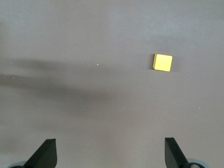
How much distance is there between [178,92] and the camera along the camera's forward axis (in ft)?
2.09

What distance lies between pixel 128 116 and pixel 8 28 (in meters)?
0.53

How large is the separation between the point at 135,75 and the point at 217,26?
1.039ft

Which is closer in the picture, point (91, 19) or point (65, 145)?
point (91, 19)

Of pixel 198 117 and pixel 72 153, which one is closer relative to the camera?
pixel 198 117

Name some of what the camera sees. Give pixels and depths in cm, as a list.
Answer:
- yellow block [163,62]: 57.3 cm

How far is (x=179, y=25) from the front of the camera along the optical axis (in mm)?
587

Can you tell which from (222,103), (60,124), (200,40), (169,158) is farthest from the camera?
(60,124)

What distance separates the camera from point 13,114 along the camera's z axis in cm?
72.4

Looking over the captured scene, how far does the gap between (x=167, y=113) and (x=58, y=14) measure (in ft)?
1.69

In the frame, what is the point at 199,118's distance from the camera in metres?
0.65

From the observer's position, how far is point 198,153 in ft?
2.23

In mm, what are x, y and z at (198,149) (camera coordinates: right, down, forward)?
(322, 244, 675)

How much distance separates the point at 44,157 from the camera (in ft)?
0.43

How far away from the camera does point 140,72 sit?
0.64 m

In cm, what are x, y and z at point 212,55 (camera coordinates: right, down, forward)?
(33.9, -9.5, 59.6)

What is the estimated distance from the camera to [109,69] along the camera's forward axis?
2.117 ft

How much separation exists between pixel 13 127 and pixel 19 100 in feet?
0.38
